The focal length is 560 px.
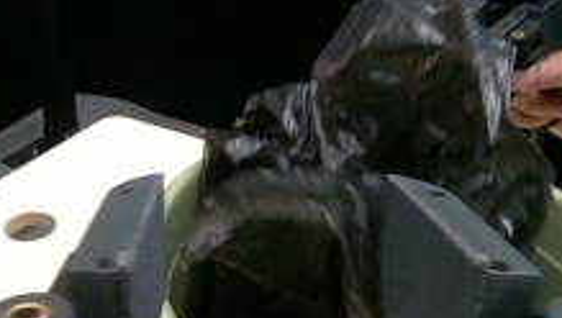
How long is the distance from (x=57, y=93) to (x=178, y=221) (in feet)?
5.352

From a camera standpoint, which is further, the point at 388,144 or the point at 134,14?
the point at 134,14

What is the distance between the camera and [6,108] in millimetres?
1646

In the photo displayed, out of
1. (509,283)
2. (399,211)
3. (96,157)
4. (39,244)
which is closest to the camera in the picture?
(509,283)

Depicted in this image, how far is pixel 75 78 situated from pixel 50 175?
1447mm

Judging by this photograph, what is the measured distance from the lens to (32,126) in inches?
79.37

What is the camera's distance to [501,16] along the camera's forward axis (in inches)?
12.81

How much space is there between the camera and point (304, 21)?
1.517m

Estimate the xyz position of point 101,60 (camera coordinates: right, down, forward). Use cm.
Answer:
(-60.9, -33.4, 184.6)

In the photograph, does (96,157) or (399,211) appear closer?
(399,211)

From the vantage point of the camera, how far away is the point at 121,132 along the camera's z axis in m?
0.701

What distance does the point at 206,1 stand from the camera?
1.605 m

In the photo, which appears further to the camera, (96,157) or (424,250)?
(96,157)

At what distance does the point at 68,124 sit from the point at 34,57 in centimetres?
25.1

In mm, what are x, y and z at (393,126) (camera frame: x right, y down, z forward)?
(34, -10, 173)

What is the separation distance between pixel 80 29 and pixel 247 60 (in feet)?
2.015

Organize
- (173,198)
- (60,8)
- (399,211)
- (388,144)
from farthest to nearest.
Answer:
(60,8) → (173,198) → (388,144) → (399,211)

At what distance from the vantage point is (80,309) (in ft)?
0.229

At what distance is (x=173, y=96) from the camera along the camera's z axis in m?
1.806

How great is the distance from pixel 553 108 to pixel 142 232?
1.125ft

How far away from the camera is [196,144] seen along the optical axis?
0.698m

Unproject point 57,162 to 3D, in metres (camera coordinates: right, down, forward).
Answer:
(-0.259, 0.004, 0.624)

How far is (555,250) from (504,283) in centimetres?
24.8
